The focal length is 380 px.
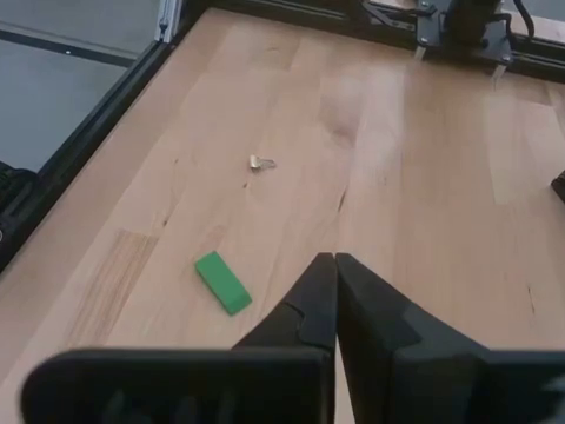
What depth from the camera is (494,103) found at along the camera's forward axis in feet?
1.48

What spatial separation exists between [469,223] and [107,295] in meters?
0.30

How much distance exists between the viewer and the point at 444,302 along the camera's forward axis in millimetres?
292

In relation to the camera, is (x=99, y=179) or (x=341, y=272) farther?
(x=99, y=179)

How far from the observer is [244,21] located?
0.51m

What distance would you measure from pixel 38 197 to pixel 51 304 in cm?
9.7

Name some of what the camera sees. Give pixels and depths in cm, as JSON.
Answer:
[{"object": "green block", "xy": [221, 283], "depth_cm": 28.5}]

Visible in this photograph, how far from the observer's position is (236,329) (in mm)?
270

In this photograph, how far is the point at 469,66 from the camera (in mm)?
491

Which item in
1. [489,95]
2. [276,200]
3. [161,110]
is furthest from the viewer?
[489,95]

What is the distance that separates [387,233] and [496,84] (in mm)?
298

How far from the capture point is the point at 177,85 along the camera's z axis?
1.392 ft

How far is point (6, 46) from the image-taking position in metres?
1.74

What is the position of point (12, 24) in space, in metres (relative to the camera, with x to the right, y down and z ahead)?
(-1.275, -0.888, 1.846)

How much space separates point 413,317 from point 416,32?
51.8cm

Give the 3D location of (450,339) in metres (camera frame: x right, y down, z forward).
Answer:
(0.027, 0.020, 0.060)

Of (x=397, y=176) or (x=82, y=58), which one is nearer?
(x=397, y=176)

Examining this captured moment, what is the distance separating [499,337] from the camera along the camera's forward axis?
10.92 inches
